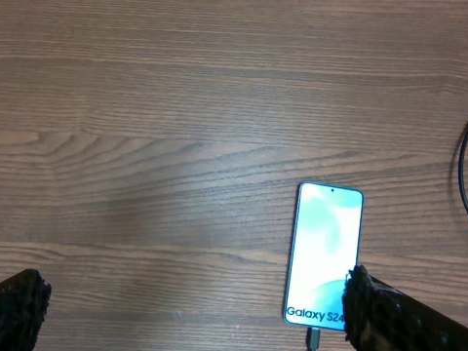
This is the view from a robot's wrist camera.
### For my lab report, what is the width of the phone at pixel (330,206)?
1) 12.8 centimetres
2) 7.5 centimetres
2) 7.5 centimetres

